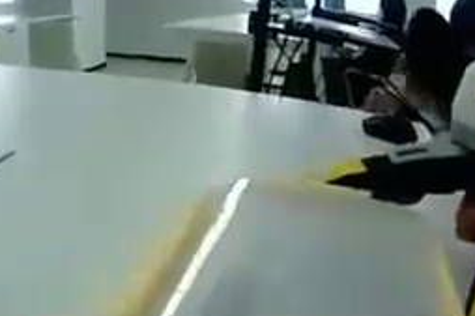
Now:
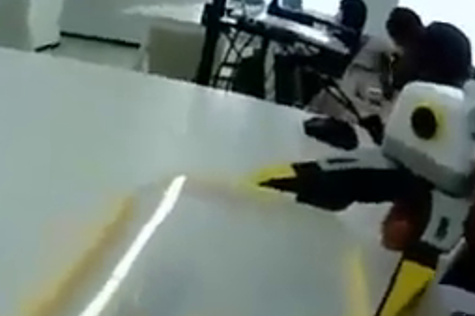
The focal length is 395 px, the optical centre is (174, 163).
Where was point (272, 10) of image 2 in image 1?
[316, 12]
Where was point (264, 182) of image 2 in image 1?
[333, 180]
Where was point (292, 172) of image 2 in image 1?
[362, 168]
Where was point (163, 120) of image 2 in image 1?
[219, 128]
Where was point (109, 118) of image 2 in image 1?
[164, 130]
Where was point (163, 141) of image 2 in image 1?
[221, 148]
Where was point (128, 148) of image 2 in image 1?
[186, 158]
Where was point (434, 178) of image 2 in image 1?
out of view
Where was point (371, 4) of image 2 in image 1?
out of view
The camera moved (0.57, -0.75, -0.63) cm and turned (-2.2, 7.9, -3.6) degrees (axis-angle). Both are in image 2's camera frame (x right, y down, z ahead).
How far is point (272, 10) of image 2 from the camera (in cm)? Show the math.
Match in image 1: (316, 12)
Lens distortion: too large to triangulate
Estimated depth: about 151.7 cm
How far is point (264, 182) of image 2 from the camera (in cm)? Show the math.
Match in image 1: (333, 180)
Lens distortion: too large to triangulate
Estimated depth: about 27.6 cm
